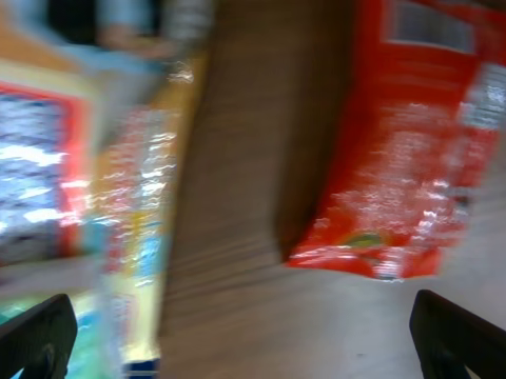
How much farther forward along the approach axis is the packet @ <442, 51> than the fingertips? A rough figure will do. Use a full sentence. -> In the gripper's forward direction, the gap from the tips to the packet @ <442, 51> measures 10 centimeters.
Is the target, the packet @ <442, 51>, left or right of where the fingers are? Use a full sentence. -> Relative to the end effector, the packet @ <442, 51> falls on the right.
